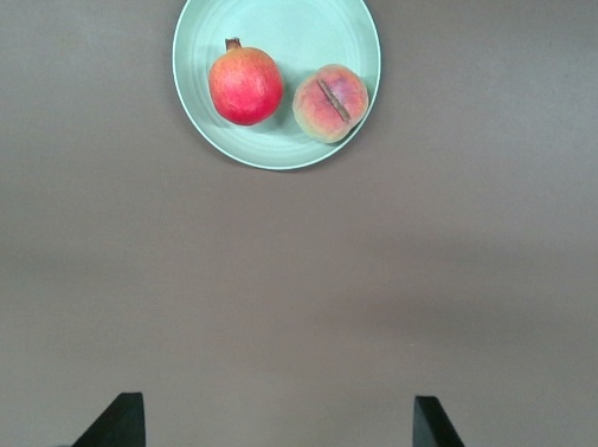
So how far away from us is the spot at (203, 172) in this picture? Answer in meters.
0.553 meters.
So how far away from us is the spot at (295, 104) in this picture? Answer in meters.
0.492 meters.
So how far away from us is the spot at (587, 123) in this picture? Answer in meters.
0.542 meters.
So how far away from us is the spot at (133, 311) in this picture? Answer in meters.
0.588 meters.
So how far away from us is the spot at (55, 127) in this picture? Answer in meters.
0.540 meters.
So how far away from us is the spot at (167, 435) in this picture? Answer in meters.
0.625 meters.
